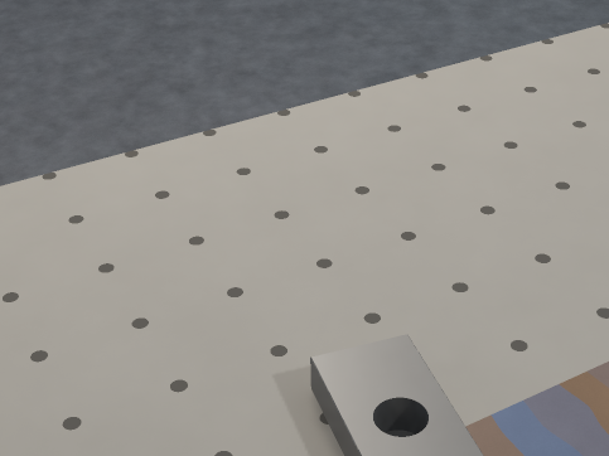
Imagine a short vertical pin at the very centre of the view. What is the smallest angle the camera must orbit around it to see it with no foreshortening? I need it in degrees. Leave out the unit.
35
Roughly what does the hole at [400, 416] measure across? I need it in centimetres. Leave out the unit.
2.6
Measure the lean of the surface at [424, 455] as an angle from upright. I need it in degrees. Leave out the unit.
90
